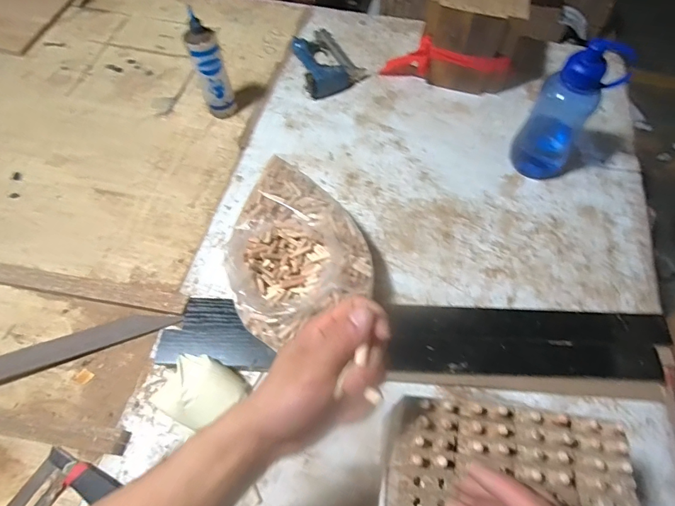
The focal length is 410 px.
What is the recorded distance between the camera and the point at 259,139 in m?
0.869

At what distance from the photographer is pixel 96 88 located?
36.98 inches

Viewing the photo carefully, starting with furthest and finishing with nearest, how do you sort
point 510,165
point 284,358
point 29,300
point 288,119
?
1. point 288,119
2. point 510,165
3. point 29,300
4. point 284,358

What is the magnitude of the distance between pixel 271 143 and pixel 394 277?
1.285 ft

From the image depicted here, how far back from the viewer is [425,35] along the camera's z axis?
844 millimetres

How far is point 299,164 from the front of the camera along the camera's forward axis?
826 mm

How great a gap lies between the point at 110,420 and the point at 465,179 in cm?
72.5

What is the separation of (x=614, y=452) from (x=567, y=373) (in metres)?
0.323

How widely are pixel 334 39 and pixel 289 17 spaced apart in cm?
14.7

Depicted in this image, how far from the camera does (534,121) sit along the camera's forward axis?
0.740 meters

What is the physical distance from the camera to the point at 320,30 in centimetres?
100.7

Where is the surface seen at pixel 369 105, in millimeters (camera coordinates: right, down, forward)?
(73, -330, 912)

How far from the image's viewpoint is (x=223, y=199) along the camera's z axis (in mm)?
797

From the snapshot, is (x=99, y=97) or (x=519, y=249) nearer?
(x=519, y=249)

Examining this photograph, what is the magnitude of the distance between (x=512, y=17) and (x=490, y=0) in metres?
0.063

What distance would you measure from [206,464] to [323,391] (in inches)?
4.14

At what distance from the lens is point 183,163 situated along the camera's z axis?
2.799 ft

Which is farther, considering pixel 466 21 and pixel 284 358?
pixel 466 21

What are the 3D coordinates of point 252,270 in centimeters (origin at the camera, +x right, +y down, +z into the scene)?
(-12.8, 2.7, 63.0)

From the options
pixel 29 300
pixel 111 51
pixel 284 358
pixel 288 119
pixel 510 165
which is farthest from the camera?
pixel 111 51

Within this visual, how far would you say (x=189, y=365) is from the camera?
1.882ft

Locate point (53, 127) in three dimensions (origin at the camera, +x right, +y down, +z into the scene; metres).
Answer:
(-0.579, -0.258, 0.883)

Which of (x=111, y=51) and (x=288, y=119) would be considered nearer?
(x=288, y=119)
